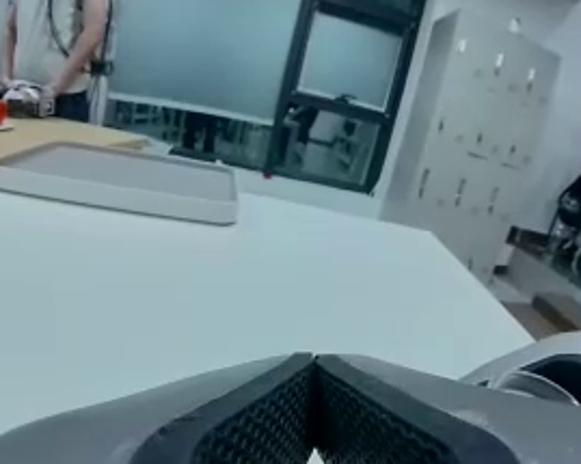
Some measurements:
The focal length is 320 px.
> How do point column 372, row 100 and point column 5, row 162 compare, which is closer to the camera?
point column 5, row 162
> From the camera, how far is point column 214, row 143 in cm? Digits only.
261
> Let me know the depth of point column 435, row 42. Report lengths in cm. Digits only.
189
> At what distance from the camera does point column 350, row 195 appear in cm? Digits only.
270
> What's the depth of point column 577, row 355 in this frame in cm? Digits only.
13
